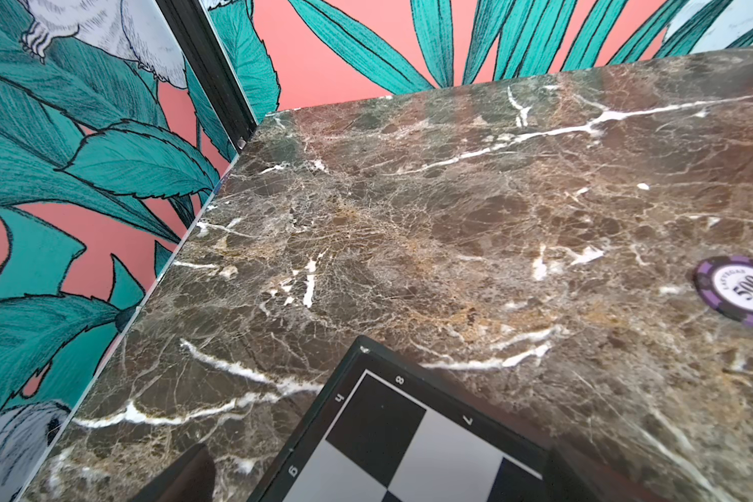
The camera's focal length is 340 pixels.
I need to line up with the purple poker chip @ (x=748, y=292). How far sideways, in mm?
186mm right
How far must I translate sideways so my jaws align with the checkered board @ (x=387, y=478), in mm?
4mm right
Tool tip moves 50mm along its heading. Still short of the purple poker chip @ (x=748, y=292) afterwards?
yes
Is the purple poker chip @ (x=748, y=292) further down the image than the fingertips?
no
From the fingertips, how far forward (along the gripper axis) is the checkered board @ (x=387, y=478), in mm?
roughly 19mm
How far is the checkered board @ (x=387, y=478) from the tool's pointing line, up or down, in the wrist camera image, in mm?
37mm down
